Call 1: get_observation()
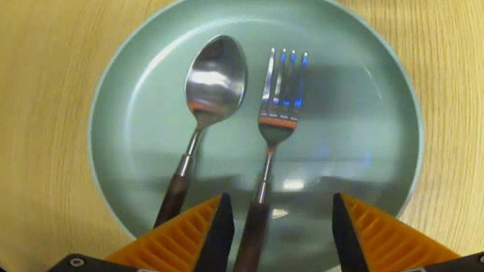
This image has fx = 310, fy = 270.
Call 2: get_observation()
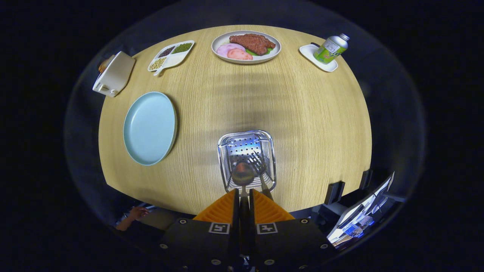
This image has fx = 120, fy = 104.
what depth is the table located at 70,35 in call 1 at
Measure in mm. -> About 236 mm
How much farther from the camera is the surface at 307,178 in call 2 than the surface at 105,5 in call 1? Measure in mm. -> 35 mm
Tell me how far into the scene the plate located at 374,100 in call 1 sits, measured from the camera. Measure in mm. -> About 175 mm
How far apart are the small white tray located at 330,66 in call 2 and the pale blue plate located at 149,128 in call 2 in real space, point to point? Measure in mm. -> About 591 mm
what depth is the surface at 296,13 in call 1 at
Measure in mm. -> About 181 mm
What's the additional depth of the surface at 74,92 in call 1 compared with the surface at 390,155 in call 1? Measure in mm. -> About 61 mm
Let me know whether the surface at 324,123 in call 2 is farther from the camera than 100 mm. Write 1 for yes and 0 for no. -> 1
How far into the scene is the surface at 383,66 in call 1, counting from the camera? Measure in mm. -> About 164 mm
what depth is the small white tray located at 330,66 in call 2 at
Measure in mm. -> About 261 mm
